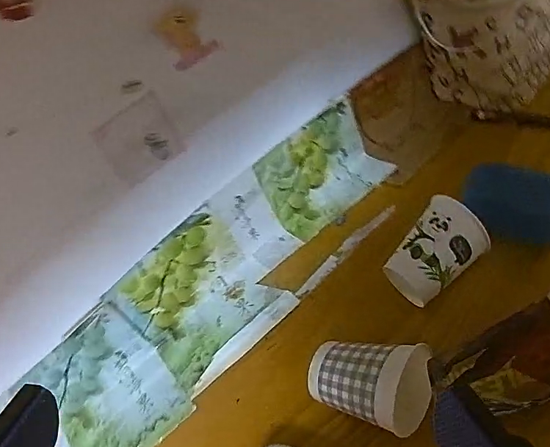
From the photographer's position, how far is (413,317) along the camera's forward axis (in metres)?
0.395

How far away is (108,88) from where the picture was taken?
0.376 meters

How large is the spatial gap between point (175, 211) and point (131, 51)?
16.8cm

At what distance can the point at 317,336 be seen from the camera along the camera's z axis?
1.387 feet

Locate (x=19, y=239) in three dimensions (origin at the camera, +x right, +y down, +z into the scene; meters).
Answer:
(-0.234, 0.011, 0.367)

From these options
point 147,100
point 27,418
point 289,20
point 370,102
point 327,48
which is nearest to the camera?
point 27,418

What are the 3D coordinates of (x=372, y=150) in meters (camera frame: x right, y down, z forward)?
(0.132, -0.099, 0.594)

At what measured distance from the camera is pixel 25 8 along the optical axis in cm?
30.6

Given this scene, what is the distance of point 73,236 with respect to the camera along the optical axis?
1.312 ft

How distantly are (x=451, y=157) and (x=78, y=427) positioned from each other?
55.2 centimetres

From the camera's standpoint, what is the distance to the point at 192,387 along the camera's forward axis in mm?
433

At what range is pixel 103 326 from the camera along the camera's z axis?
0.444 m

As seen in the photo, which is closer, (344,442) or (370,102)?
(344,442)

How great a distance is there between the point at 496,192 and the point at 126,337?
0.414m

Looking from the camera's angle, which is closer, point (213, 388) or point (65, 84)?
point (65, 84)

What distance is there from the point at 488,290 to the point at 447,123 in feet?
0.928

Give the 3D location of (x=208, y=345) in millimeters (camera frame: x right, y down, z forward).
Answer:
(-70, 130, 468)

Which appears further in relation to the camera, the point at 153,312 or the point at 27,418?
the point at 153,312

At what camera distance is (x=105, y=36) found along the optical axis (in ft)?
1.171

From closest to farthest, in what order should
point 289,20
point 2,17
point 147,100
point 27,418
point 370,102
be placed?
point 27,418
point 2,17
point 147,100
point 289,20
point 370,102

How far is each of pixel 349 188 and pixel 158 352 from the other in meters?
0.305

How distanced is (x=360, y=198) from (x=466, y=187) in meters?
0.149

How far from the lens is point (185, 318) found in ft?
1.660
